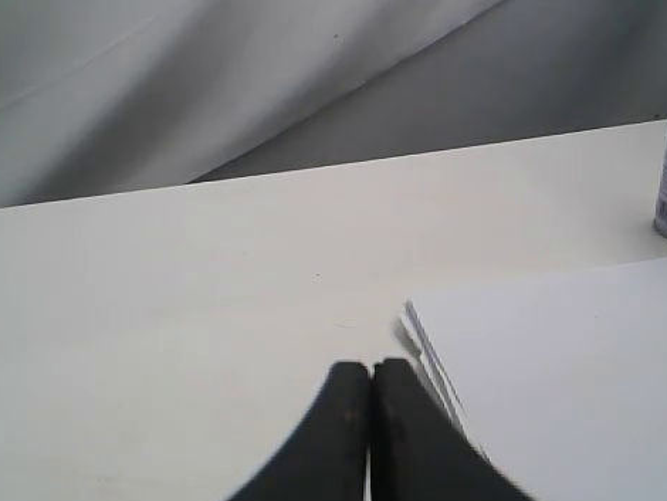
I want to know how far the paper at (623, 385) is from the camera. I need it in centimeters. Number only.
39.4
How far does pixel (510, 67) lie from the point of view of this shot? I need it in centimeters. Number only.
111.5
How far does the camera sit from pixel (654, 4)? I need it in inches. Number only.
44.6
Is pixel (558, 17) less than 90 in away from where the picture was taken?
Yes
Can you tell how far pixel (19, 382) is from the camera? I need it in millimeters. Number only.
455
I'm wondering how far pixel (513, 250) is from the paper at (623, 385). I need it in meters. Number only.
0.177
